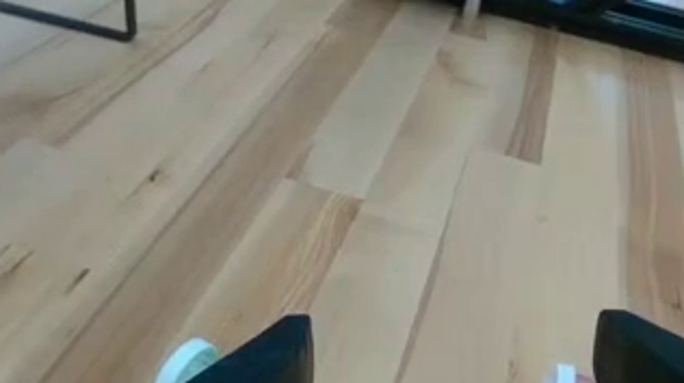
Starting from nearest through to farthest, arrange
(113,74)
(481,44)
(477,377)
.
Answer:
(477,377) < (113,74) < (481,44)

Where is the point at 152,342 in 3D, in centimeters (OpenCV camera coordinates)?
(-7.3, 5.9, 27.5)

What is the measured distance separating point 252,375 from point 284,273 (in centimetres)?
23.3

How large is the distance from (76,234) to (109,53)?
173 millimetres

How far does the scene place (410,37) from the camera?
20.86 inches

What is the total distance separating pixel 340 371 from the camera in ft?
0.900

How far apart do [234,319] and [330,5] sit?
1.104 ft

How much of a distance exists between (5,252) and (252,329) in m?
0.112

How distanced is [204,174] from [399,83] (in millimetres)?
164

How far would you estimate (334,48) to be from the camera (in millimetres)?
500

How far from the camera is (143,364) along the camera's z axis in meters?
0.266

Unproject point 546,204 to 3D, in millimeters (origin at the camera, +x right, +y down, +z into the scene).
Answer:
(113, 7, 381)

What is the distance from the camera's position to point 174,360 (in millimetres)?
239

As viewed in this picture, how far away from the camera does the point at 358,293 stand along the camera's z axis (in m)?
0.310

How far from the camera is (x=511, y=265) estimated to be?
33.7cm

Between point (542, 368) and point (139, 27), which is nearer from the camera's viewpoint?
point (542, 368)

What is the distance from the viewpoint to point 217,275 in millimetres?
309

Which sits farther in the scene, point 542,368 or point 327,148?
point 327,148

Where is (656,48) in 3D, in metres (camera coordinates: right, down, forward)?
(0.259, -0.117, 0.564)

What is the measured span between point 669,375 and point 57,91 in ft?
1.293

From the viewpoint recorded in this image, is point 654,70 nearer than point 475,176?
No

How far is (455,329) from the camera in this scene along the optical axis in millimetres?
298

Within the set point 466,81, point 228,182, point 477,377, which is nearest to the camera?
point 477,377
